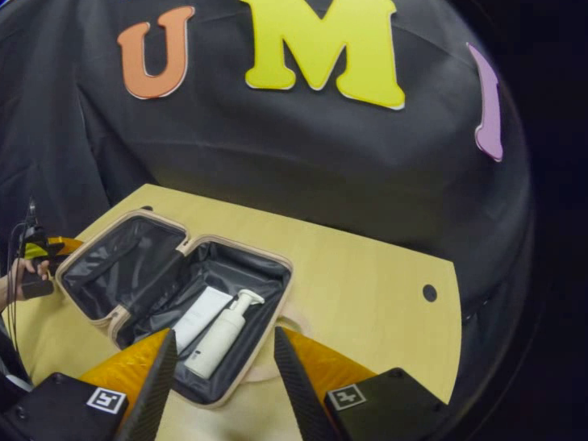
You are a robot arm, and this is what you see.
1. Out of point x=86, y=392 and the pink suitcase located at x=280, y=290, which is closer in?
point x=86, y=392
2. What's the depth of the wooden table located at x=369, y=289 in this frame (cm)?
approx. 54.2 centimetres
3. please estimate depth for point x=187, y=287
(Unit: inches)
approx. 18.1 inches
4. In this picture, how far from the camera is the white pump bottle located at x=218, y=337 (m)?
approx. 0.367 metres
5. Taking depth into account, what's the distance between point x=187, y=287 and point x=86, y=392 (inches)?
approx. 17.3 inches
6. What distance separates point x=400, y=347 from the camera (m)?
approx. 0.421 metres
